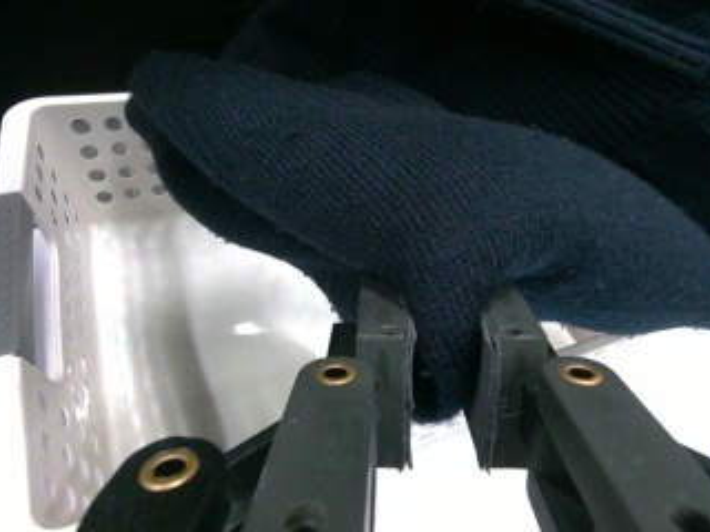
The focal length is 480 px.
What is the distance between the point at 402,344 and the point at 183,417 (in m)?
0.195

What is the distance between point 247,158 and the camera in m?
0.099

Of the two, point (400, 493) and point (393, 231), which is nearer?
point (393, 231)

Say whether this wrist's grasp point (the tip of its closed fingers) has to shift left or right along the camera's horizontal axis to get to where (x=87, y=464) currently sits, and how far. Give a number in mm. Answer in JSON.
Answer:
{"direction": "left", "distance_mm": 121}

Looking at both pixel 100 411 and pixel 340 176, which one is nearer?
pixel 340 176

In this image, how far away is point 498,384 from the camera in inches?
2.94

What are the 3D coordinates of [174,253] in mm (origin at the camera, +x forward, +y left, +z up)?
(298, 108, 7)

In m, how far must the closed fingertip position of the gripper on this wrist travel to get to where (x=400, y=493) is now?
0.150

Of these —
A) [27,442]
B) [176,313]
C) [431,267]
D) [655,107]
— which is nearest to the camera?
[431,267]

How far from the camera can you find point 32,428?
0.157 m

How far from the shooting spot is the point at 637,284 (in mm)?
97

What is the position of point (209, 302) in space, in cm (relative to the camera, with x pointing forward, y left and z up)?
(28.1, 8.2, -2.1)

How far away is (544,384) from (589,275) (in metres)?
0.038

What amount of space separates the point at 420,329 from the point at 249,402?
0.603 ft

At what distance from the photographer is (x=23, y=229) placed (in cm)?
20.0

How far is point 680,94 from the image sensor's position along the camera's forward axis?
123mm

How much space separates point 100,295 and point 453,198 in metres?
0.243

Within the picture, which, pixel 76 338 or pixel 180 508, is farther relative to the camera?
pixel 76 338

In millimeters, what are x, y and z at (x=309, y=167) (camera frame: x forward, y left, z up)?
(95, 9, 19)

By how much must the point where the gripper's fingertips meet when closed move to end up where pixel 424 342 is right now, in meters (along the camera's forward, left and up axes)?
(-0.028, 0.005, -0.005)

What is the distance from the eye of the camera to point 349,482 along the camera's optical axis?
0.051 metres

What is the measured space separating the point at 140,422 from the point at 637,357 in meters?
0.287

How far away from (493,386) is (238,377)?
0.657 feet

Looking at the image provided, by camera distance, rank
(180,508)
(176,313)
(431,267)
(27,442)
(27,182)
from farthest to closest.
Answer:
(176,313) → (27,182) → (27,442) → (431,267) → (180,508)

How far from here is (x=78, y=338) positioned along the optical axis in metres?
0.228

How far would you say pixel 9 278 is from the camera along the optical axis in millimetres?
181

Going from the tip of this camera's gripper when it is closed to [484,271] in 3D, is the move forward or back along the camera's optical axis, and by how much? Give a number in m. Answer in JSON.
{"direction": "back", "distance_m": 0.026}
